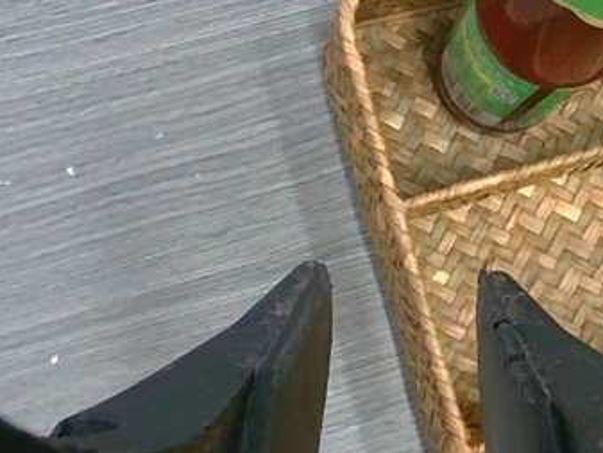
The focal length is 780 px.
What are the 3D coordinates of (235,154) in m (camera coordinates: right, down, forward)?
(-0.025, -0.029, 0.318)

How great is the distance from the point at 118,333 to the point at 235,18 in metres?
0.134

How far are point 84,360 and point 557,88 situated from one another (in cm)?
20.4

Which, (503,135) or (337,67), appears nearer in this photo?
(337,67)

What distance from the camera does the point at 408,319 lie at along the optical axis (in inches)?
10.67

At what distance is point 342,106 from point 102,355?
0.133m

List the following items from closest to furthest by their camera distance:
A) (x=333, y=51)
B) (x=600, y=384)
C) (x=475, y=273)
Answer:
(x=600, y=384), (x=333, y=51), (x=475, y=273)

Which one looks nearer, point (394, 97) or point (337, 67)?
point (337, 67)

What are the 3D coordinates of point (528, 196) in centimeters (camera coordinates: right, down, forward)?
(9.5, -1.3, 31.3)

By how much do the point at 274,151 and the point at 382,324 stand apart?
0.270 ft

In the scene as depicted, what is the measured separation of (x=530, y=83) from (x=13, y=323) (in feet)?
0.703

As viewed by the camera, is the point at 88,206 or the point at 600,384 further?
the point at 88,206

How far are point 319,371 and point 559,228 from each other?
213mm

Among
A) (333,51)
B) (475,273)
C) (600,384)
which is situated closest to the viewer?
(600,384)

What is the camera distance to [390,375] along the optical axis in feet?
1.020

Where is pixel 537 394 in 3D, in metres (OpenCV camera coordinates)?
(0.026, 0.018, 0.082)

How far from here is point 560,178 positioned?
0.313 metres

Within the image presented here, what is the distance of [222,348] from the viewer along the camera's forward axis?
4.05 inches

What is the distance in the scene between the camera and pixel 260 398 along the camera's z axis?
0.283 ft

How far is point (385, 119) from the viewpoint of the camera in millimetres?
316

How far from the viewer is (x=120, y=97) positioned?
1.052ft

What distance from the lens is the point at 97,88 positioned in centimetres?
32.1

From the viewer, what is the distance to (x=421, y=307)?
0.251 m
